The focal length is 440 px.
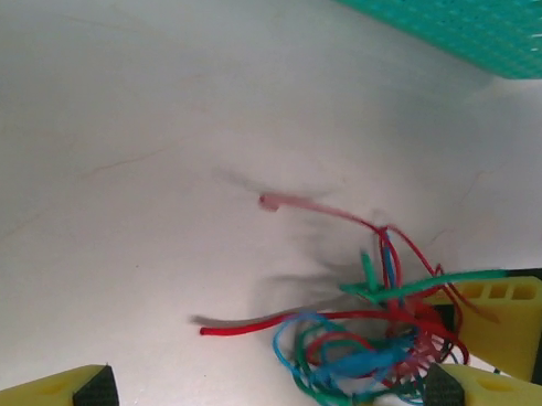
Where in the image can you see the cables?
(374, 341)

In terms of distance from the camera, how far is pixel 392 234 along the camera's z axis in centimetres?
22.7

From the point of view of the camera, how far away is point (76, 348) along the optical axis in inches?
5.24

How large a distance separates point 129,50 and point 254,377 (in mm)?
132

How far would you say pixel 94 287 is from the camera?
13.8 cm

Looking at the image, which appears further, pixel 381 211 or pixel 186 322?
pixel 381 211

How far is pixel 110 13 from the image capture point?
0.14 metres

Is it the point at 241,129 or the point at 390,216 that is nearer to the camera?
the point at 241,129

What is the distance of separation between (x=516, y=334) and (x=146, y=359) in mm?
156

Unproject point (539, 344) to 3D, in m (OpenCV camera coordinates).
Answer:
(0.112, 0.059, 0.179)

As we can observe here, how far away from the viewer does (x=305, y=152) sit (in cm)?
19.3

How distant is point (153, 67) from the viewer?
15.3 centimetres

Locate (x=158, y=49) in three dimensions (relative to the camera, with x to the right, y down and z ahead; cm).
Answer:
(-4.0, -5.4, 15.5)

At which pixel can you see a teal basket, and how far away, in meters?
(485, 6), 0.176 meters

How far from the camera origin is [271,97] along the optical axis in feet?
0.60

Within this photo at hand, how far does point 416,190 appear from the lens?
240 mm

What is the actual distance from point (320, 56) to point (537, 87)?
0.736 feet

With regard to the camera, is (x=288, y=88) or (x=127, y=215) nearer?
(x=127, y=215)

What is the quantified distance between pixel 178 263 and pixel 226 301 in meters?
0.03
